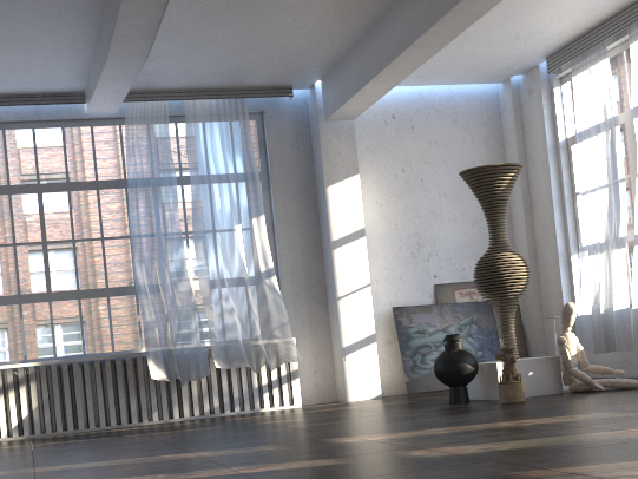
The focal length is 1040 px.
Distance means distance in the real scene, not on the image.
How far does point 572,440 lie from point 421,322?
7710mm

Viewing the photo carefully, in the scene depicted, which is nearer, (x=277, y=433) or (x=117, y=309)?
(x=277, y=433)

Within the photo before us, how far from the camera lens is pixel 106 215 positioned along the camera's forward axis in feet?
41.5

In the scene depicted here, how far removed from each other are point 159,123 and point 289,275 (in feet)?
8.04

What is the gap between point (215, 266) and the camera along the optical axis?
1261 centimetres

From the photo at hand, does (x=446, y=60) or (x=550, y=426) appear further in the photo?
(x=446, y=60)

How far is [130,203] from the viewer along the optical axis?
1262cm

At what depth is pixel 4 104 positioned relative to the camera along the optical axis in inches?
481

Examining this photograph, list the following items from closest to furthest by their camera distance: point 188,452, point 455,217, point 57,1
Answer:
point 188,452
point 57,1
point 455,217

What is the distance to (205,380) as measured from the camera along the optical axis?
12.4 metres

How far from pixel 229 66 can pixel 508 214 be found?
443cm

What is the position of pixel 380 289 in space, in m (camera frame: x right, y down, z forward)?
(0.79, 0.65, 13.50)

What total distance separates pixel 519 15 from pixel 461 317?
4.07 meters

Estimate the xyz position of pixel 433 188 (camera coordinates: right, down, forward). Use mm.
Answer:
(1501, -665, 13887)

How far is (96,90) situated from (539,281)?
6.19 meters

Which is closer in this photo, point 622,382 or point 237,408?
point 622,382

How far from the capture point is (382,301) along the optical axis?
13.5m

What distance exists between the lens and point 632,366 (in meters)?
11.9

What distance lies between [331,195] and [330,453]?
699 cm

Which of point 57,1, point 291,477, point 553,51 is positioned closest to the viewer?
point 291,477

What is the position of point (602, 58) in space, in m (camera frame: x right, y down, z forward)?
(3.19, -2.03, 12.10)

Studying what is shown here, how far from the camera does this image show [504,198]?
10559 millimetres

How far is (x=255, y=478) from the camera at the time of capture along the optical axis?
17.7ft
